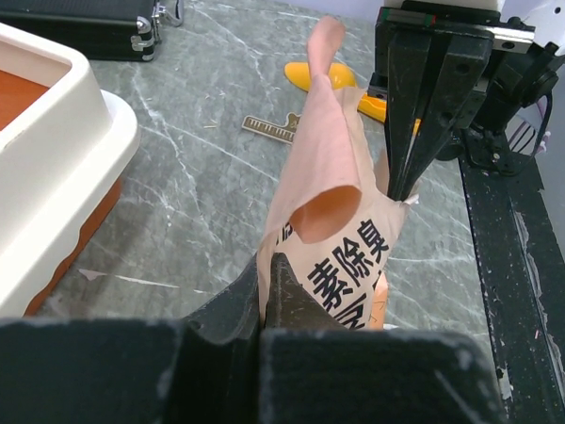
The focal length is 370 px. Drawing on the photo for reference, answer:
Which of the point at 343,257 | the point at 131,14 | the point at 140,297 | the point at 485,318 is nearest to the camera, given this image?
the point at 343,257

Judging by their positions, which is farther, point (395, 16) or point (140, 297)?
point (140, 297)

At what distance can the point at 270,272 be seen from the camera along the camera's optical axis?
0.119 metres

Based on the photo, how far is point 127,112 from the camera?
33.8 centimetres

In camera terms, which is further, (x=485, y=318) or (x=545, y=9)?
(x=545, y=9)

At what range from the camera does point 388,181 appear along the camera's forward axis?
0.255 m

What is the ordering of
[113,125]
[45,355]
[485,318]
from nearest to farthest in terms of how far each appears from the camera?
1. [45,355]
2. [113,125]
3. [485,318]

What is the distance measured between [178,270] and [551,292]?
424 millimetres

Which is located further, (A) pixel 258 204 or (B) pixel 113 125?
(A) pixel 258 204

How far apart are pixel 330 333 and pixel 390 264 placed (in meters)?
0.404

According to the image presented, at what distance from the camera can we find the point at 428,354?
0.032 metres

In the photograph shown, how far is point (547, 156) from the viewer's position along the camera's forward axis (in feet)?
1.837

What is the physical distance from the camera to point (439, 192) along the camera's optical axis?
0.490 metres

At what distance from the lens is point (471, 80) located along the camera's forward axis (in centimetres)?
19.4

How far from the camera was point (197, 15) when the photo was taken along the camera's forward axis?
0.641 m

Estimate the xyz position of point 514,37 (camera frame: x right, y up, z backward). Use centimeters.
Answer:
(11.9, 9.0, -18.7)

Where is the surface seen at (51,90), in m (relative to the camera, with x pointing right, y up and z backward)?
(-0.162, 0.085, -0.260)

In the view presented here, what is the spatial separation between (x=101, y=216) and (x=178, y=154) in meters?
0.125

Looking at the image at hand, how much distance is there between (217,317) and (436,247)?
40.9 centimetres

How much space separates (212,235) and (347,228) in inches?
9.30

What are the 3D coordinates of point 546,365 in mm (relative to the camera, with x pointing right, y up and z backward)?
(276, -160, -374)

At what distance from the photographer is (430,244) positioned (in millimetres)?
441

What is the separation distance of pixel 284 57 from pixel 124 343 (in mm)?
633
